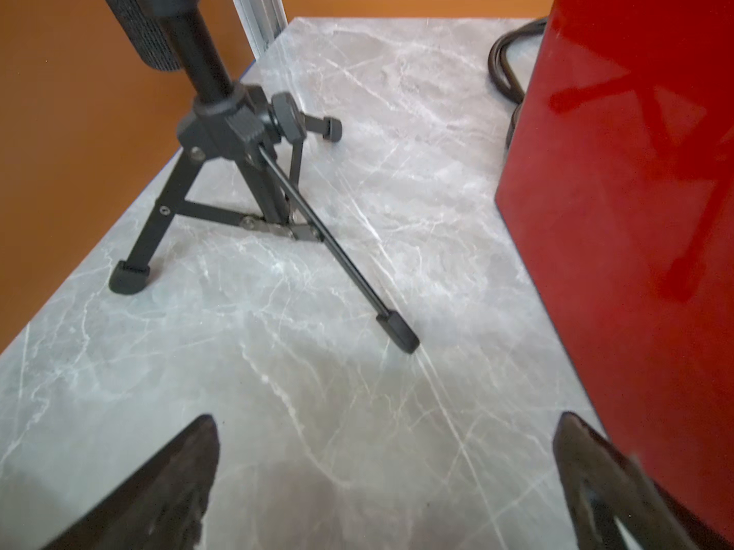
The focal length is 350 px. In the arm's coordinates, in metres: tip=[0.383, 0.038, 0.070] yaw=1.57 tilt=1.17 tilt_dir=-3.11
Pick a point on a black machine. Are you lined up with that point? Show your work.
Black machine: at (232, 127)
Where the gripper would land if lowered vertically: (399, 467)
Gap right in the picture ~ -0.059 m
Gap up in the picture ~ 0.096 m
Picture right, in the arm's axes = (cos(yaw), sin(yaw)) = (cos(1.57), sin(1.57)) = (0.001, 1.000)
Picture up, in the arm's axes = (-sin(yaw), cos(yaw)) = (-1.000, 0.001)
Move = gap right * picture right + gap up * picture up = -0.059 * (0.001, 1.000) + 0.096 * (-1.000, 0.001) = (-0.096, -0.059) m
New position = tip + move = (0.383, 0.038) + (-0.096, -0.059) = (0.287, -0.021) m
Length of the move = sqrt((-0.096)**2 + (-0.059)**2) = 0.113 m
Lined up (within 0.02 m)? 0.113 >= 0.02, so no
